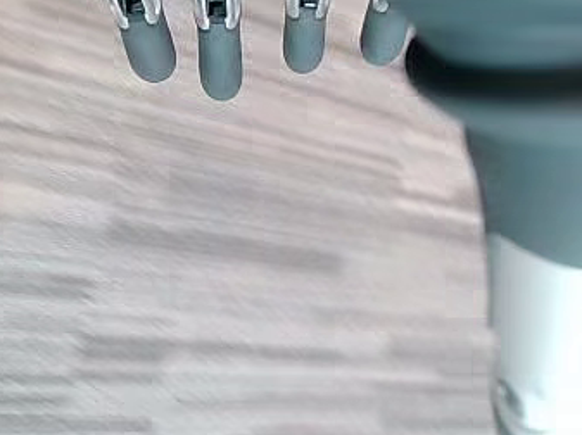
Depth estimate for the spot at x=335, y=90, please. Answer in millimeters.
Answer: 697 millimeters
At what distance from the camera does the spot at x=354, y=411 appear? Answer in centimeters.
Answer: 73.9 centimeters
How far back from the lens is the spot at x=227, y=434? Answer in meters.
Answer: 0.636 meters
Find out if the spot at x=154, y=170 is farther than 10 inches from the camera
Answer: Yes
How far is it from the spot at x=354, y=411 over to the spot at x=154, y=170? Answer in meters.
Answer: 0.426 meters
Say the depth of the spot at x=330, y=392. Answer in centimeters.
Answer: 71.5 centimeters
